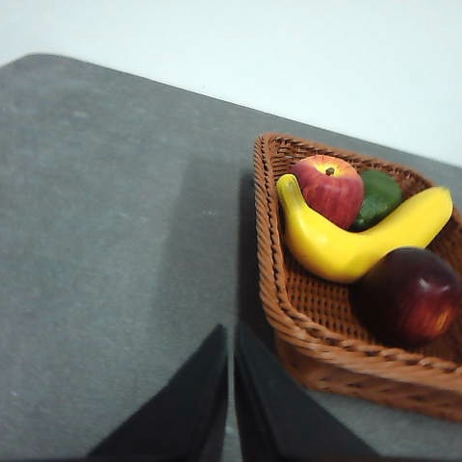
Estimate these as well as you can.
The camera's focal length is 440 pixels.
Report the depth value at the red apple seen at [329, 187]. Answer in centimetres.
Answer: It's 34.5 centimetres away.
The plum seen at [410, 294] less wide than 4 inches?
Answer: Yes.
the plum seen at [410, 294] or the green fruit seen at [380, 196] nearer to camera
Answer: The plum, it seems.
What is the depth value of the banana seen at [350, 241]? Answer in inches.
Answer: Approximately 12.8 inches.
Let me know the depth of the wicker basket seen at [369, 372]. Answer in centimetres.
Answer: Estimated at 21.5 centimetres.
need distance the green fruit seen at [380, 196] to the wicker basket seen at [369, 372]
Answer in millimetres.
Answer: Best guess: 219 millimetres.
